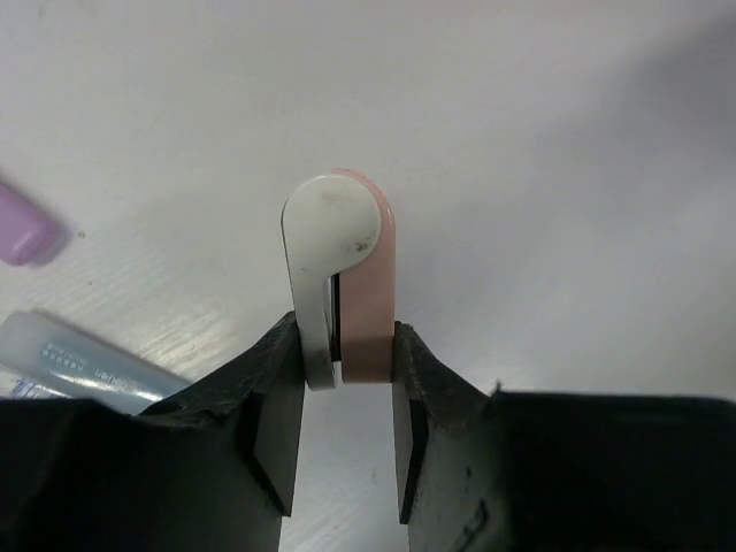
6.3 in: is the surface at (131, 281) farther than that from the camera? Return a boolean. true
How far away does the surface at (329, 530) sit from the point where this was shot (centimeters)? 18.8 cm
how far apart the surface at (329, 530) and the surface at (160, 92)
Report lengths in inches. 8.6 in
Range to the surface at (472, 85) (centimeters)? 26.3 cm
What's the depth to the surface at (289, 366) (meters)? 0.107 m
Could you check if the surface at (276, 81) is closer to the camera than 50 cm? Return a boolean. true
